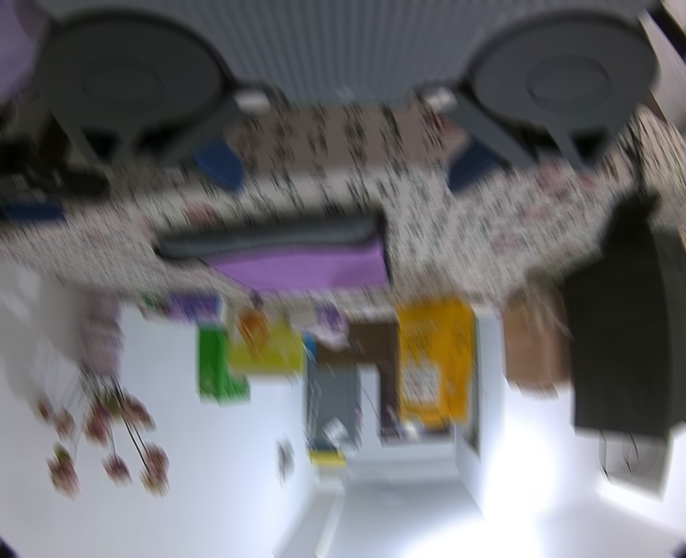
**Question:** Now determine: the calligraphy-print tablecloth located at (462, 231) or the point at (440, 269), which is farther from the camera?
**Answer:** The point at (440, 269)

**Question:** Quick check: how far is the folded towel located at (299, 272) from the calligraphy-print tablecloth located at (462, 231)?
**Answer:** 0.270 m

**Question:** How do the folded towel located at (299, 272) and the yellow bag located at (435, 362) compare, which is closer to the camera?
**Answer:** The folded towel

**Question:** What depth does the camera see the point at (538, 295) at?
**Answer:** 0.540 m

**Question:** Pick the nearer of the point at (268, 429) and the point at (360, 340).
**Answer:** The point at (360, 340)

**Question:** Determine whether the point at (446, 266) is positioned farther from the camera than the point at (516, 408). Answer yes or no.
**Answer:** No

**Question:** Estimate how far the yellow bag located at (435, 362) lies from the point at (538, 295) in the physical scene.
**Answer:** 0.292 m

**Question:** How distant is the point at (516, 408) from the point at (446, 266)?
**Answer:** 2.831 m

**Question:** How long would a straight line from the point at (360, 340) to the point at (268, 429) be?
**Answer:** 1.226 m

